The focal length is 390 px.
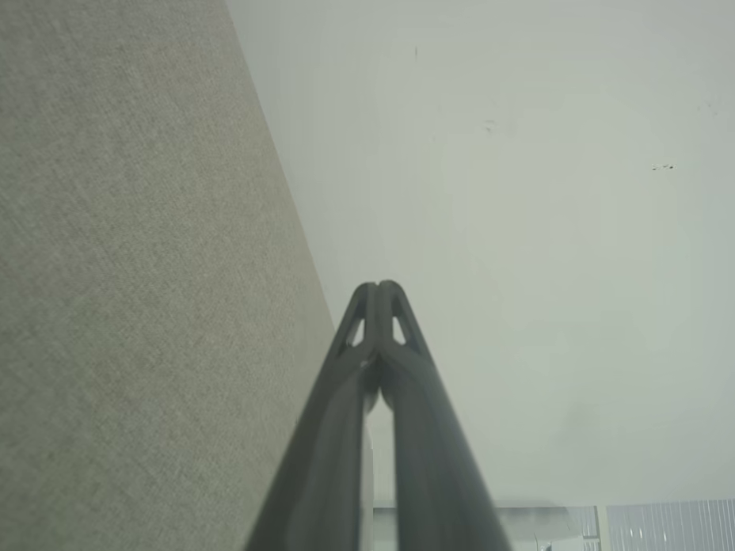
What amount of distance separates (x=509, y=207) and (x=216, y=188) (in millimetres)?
486

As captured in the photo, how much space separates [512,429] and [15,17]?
109.7 cm

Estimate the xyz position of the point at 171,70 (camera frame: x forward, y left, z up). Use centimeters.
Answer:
(23.9, 11.9, 12.4)

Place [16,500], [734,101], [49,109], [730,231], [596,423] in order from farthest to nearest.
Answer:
[596,423] > [730,231] > [734,101] > [49,109] > [16,500]

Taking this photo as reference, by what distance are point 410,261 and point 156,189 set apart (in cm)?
51.8

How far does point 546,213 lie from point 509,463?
793mm

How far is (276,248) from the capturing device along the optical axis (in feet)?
1.17

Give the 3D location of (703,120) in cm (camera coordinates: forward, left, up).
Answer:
(51.2, -48.6, 22.5)

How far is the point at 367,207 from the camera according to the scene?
0.64 meters

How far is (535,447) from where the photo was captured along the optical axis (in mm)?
1032

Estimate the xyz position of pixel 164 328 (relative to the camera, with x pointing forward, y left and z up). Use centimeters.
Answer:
(21.2, 10.6, -2.7)

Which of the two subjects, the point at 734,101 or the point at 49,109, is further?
the point at 734,101

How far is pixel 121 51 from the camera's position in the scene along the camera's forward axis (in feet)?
0.65

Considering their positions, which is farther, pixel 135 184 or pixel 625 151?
pixel 625 151

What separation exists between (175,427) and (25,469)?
0.08 meters

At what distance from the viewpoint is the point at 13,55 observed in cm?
14.5

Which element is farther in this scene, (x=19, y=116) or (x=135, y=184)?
(x=135, y=184)

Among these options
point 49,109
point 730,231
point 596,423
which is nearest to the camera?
point 49,109

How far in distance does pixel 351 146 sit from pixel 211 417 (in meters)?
0.45

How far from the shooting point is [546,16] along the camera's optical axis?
1.512 feet

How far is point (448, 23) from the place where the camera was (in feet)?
1.57

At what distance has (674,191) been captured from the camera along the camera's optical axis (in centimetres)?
58.1

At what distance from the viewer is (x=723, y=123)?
510 millimetres
